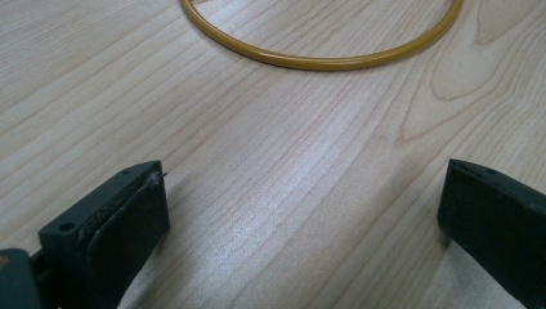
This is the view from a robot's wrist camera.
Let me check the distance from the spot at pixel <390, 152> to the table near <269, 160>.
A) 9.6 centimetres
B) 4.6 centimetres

B) 4.6 centimetres

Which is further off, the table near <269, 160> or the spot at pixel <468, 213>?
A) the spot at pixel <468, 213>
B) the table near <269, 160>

B) the table near <269, 160>

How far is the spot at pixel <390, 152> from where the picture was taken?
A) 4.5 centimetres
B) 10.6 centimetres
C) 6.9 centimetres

B) 10.6 centimetres

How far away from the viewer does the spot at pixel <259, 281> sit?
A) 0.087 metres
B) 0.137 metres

A) 0.087 metres

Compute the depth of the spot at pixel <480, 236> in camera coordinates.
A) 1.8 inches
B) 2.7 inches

B) 2.7 inches

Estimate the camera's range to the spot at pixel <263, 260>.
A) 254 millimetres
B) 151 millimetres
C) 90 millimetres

C) 90 millimetres

